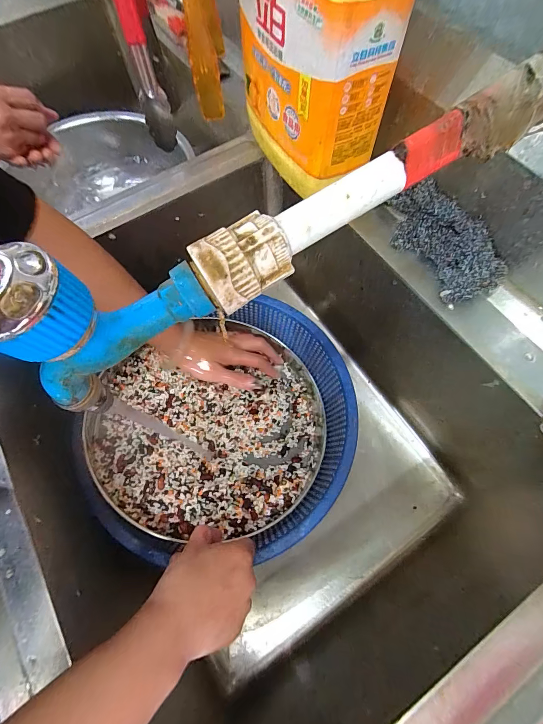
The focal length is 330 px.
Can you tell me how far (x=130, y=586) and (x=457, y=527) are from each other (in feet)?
1.348

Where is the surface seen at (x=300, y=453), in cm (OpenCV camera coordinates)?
(4.0, 12.8, 46.3)

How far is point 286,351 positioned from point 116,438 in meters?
0.257

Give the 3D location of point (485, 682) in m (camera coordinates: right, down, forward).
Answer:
(0.142, 0.213, 0.220)

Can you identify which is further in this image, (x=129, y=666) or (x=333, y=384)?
(x=333, y=384)

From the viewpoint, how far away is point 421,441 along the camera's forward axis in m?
0.500

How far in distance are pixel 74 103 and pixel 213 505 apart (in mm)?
878

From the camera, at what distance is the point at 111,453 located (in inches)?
15.96

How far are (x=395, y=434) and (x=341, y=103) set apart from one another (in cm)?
42.3

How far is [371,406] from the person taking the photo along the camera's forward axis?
0.530 meters

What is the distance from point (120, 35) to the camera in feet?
2.280

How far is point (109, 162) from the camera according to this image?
28.11 inches

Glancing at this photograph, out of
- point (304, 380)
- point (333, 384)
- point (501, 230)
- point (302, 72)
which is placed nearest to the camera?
point (302, 72)

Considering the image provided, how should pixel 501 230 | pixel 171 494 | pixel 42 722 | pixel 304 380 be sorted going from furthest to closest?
pixel 304 380, pixel 171 494, pixel 501 230, pixel 42 722

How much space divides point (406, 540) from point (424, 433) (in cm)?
14.9

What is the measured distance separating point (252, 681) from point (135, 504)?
249 millimetres

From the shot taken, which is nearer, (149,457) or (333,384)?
(149,457)

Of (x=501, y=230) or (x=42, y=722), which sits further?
(x=501, y=230)

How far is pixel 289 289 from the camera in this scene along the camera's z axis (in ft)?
1.986

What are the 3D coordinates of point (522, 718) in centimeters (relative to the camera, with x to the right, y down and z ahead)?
(15.8, 22.4, 20.9)

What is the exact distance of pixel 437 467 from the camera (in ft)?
1.602

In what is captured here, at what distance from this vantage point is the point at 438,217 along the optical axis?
0.329 m

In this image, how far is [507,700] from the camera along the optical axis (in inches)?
8.44
